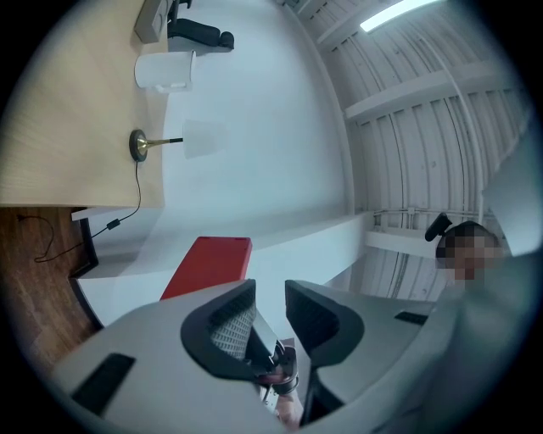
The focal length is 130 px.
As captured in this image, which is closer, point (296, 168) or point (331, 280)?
point (296, 168)

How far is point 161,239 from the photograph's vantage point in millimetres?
732

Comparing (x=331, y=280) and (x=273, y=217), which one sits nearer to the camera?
(x=273, y=217)

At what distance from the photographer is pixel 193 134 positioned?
0.42 metres

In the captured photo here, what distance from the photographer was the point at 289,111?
1.15 metres

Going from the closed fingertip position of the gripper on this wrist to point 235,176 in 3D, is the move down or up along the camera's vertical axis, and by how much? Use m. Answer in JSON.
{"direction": "up", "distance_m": 0.347}

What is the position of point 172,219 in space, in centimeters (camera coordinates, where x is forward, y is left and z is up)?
(76.7, 66.1, -3.1)

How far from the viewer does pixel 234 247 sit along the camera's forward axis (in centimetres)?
18.8

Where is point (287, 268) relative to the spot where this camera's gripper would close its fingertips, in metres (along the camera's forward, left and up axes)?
(0.784, -0.125, -0.338)

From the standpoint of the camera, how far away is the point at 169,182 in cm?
74.4

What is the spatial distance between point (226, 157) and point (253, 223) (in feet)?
1.85

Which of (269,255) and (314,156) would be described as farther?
(314,156)

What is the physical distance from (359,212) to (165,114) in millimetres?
2408

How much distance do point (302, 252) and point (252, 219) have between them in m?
0.47

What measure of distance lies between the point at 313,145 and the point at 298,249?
1.15 meters

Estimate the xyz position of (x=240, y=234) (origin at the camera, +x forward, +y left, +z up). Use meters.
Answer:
(0.996, 0.224, -0.156)

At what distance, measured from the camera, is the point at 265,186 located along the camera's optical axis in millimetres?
1078

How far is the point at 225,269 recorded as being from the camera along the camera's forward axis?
0.505 feet

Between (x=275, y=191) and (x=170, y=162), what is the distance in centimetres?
85.7

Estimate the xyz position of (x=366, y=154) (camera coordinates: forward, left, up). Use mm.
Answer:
(1578, -1471, 912)

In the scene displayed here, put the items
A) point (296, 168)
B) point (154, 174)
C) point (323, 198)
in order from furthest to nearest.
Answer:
point (323, 198), point (296, 168), point (154, 174)

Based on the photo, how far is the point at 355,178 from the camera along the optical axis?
4.936 feet

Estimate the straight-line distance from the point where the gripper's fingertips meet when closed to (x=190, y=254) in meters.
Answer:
0.14

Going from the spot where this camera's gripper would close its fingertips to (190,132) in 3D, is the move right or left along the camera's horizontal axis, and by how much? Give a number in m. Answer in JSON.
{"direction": "left", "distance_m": 0.320}

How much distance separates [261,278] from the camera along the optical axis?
801 mm

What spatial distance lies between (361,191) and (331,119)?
111.7cm

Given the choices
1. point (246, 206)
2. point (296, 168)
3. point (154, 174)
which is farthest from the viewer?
point (296, 168)
